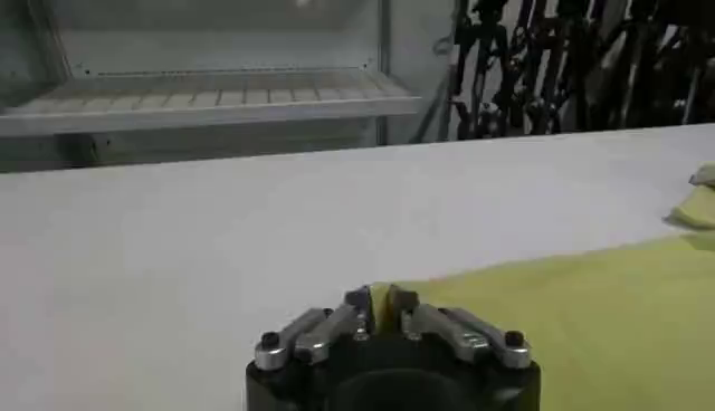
The estimated depth of the spot at (594, 19) from the camera is 1.269 meters.
Seen from the camera, the T-shirt at (582, 302) lies at a depth of 0.232 meters.
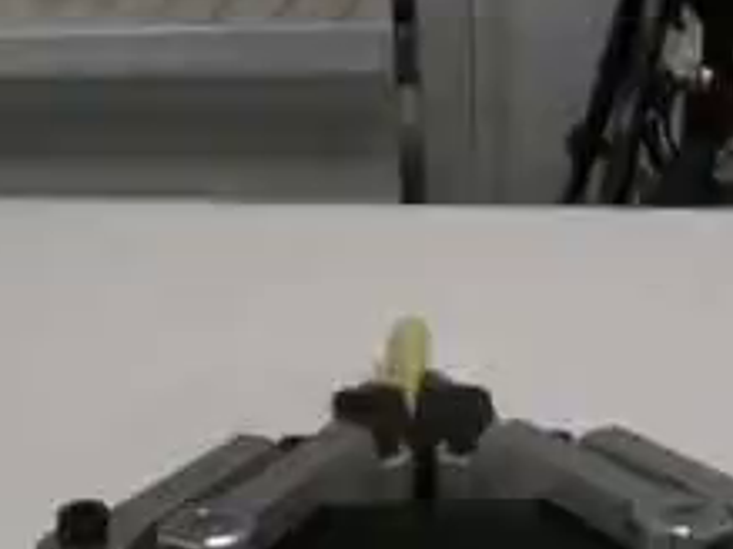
The estimated depth of the spot at (530, 138) from the camera is 1.410 meters.
Seen from the camera, the spot at (604, 383) lies at a depth of 0.353 meters.
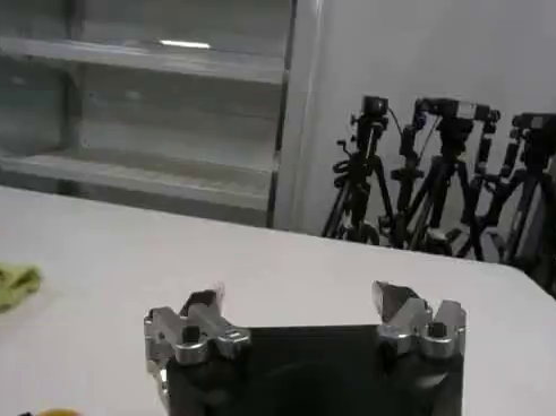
The estimated depth of the spot at (161, 67) from the camera is 1.085 meters.
Seen from the camera, the spot at (485, 184) lies at a depth of 1.265 meters.
